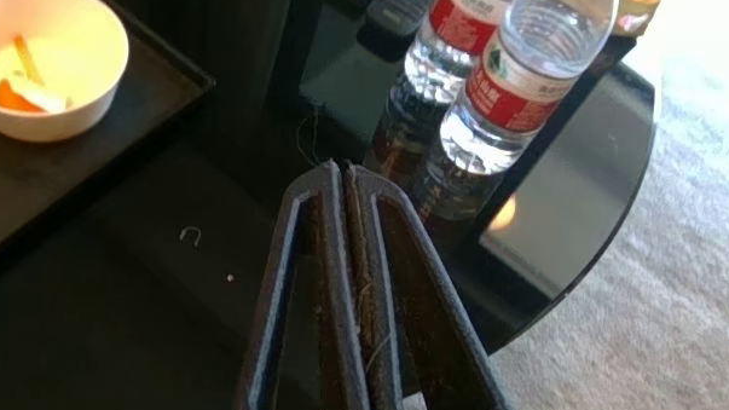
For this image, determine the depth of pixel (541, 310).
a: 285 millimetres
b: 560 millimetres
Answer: b
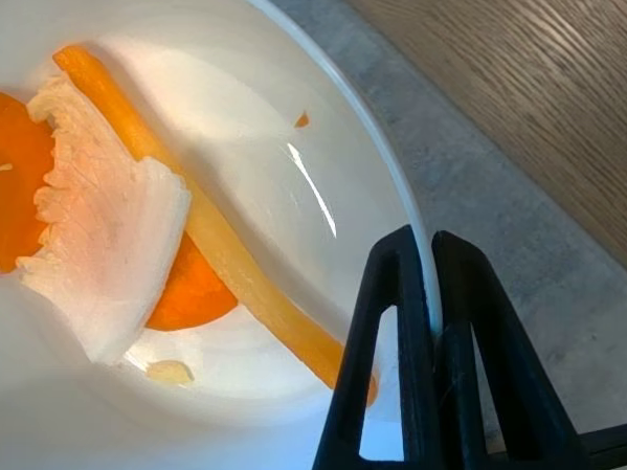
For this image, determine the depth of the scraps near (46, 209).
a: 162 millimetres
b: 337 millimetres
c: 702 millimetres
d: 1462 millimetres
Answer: a
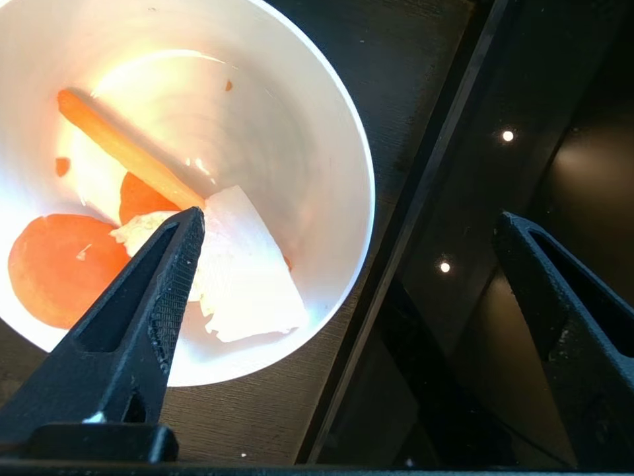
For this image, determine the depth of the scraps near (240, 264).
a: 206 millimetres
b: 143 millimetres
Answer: b
